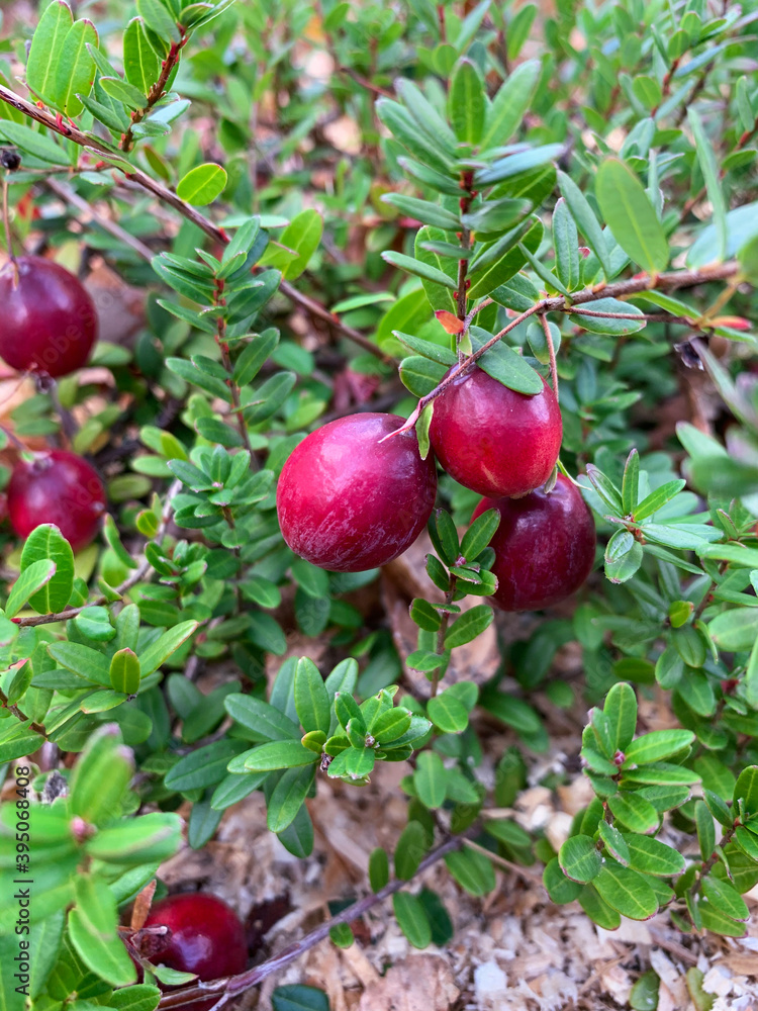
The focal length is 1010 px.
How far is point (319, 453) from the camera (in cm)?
11.9
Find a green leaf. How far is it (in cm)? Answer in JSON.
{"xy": [709, 181], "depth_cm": 10.0}
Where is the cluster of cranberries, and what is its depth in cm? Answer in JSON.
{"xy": [398, 488], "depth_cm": 11.6}
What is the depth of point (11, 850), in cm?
9.4
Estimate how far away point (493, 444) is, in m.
0.110
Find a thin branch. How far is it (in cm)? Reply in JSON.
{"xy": [570, 306], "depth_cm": 11.4}
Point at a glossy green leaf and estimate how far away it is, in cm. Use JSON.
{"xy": [631, 215], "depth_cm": 10.1}
